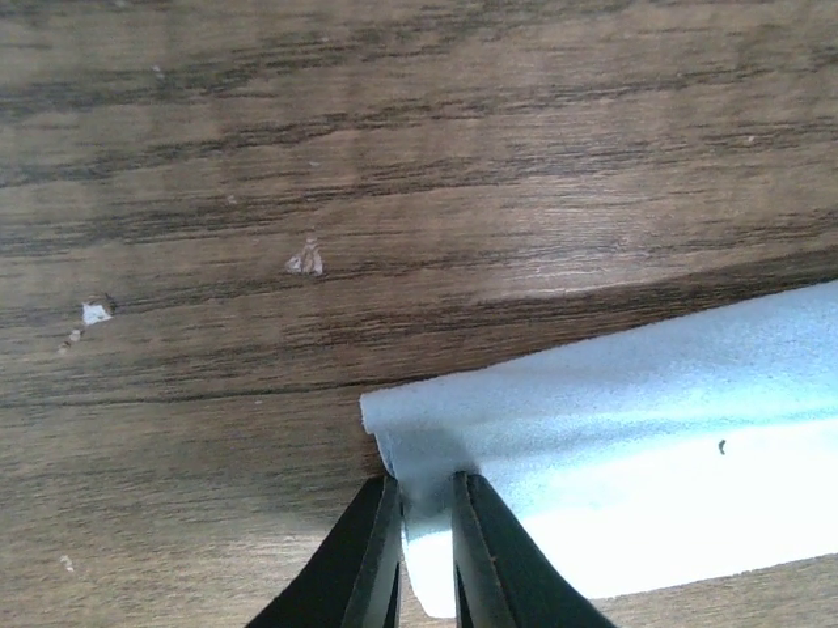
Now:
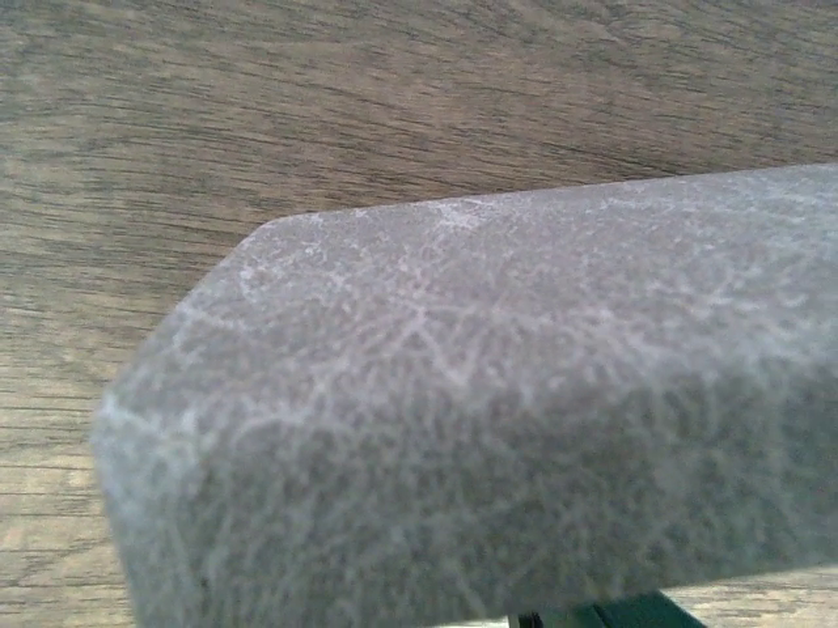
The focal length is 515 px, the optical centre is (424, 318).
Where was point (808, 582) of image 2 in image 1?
out of view
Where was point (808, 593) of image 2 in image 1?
out of view
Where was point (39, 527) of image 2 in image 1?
out of view
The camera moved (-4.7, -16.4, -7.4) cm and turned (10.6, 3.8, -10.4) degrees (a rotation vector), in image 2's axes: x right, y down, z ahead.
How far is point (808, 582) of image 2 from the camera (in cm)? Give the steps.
Same point in image 1: out of view, so can't triangulate
Depth by eye ≈ 13.8 cm
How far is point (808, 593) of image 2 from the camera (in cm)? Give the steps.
Same point in image 1: out of view, so can't triangulate
Depth by eye ≈ 13.8 cm
